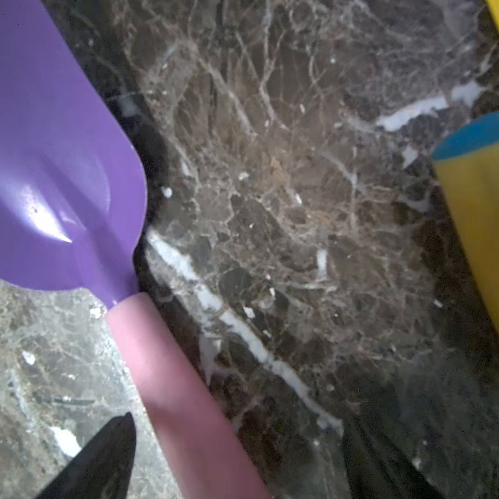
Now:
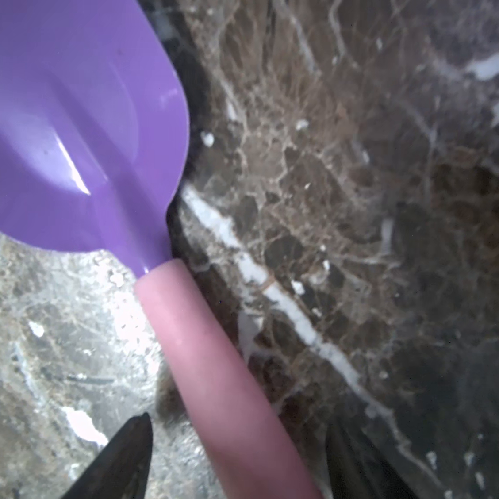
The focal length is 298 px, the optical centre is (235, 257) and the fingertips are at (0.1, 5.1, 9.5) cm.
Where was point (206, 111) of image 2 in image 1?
[164, 170]
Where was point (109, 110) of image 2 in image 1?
[84, 175]
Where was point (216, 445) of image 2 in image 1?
[175, 454]
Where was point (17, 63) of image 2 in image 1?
[13, 144]
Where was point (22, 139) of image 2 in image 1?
[16, 201]
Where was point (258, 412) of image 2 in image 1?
[211, 423]
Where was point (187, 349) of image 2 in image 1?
[148, 368]
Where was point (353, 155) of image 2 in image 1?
[288, 198]
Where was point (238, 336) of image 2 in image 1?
[200, 358]
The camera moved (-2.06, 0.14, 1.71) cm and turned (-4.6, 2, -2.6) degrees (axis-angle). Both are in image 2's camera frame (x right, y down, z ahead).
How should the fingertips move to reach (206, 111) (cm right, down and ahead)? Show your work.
Same point in image 1: (164, 170)
Lens distortion: small
Without the rotation = (164, 170) rotated by (4.6, -2, 2.6) degrees = (155, 139)
Parallax in x = 155 - 206 = -51 px
Pixels from centre = 155 - 235 = -80 px
Depth = (focal length * move right - pixels from centre * move ahead) / parallax = (298 * (-2.06) - (-80) * 1.71) / (-51) = (-613.88 - (-136.8)) / (-51) = -477.08 / (-51) = 9.4 cm
Right of the camera ~ -0.9 cm
Down from the camera ~ -4.3 cm
From the fingertips = (right, down, depth) - fingertips = (-0.9, -4.3, 9.4) - (0.1, 5.1, 9.5) = (-1.0, -9.4, -0.1) cm
Between the fingers? no
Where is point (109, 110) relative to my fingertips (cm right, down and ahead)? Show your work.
Same point in image 1: (84, 175)
Lens distortion: small
Without the rotation = (84, 175) rotated by (4.6, -2, 2.6) degrees = (71, 139)
Parallax in x = 71 - 109 = -38 px
Pixels from centre = 71 - 235 = -164 px
Depth = (focal length * move right - pixels from centre * move ahead) / parallax = (298 * (-2.06) - (-164) * 1.71) / (-38) = (-613.88 - (-280.44)) / (-38) = -333.44 / (-38) = 8.8 cm
Right of the camera ~ -3.7 cm
Down from the camera ~ -4.1 cm
From the fingertips = (right, down, depth) - fingertips = (-3.7, -4.1, 8.8) - (0.1, 5.1, 9.5) = (-3.8, -9.2, -0.7) cm
Between the fingers? no
